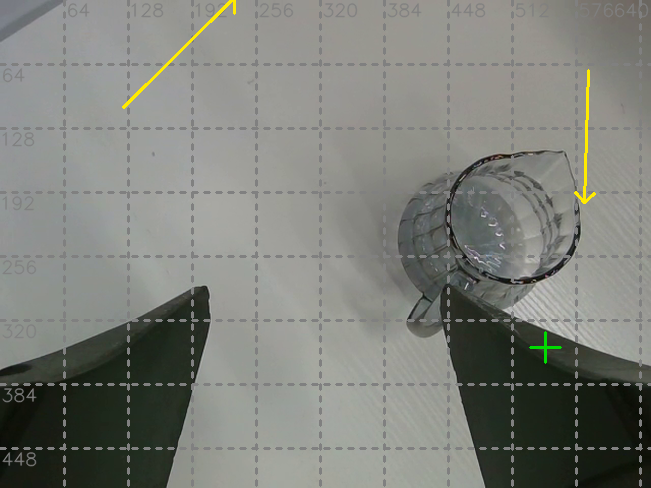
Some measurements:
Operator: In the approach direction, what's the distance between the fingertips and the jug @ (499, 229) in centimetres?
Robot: 13.0 centimeters
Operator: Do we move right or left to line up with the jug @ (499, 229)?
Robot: right
